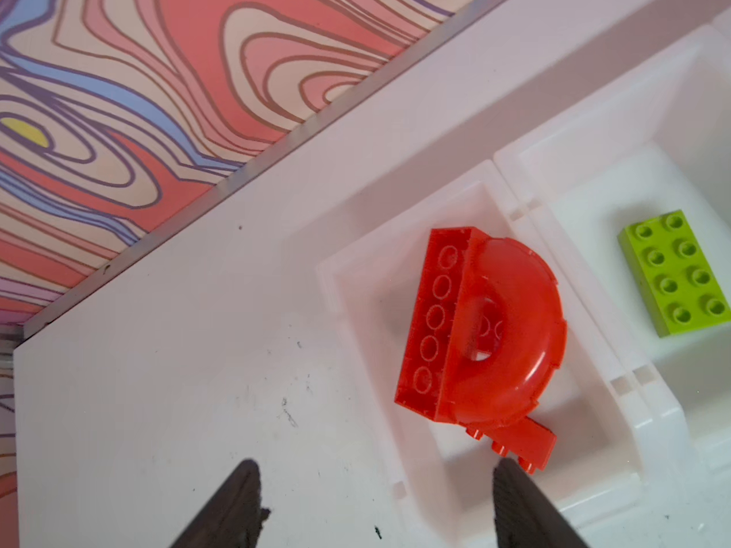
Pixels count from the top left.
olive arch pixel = no olive arch in this image
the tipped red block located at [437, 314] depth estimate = 0.214 meters
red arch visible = yes
